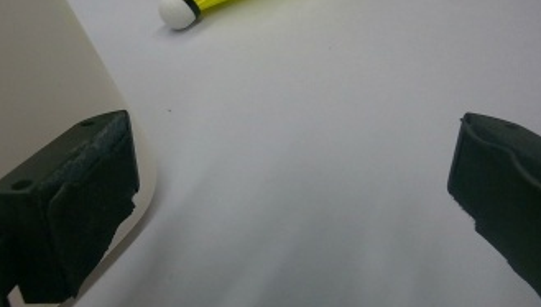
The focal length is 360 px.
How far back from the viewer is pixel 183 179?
0.18m

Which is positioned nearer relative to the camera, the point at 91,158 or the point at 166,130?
the point at 91,158

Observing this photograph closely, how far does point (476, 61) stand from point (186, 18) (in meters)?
0.19

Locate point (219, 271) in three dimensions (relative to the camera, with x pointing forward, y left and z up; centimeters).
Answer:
(14.3, 2.0, -4.7)

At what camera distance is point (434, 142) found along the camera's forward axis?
0.537 feet

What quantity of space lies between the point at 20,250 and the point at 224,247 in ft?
0.29

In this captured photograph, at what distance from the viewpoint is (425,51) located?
0.20 m

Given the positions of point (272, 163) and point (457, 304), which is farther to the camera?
point (272, 163)

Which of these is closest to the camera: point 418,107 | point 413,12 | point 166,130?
point 418,107

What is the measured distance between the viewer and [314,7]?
258 mm

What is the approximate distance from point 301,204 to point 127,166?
84 mm

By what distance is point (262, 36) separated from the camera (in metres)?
0.24

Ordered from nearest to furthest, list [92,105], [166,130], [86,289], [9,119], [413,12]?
[9,119] < [92,105] < [86,289] < [166,130] < [413,12]

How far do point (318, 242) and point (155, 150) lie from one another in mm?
102

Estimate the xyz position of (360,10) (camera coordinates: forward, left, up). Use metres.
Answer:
(0.244, -0.063, 0.099)

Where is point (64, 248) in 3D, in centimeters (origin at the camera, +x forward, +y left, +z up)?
(6.8, 3.9, -1.8)

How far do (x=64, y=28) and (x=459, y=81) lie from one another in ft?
0.59

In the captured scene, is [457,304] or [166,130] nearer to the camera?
[457,304]

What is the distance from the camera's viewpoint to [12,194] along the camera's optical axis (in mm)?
61

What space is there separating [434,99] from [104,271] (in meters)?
0.17

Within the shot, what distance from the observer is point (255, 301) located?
13.3 centimetres

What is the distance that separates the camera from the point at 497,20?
0.21 metres

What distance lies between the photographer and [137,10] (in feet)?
1.01
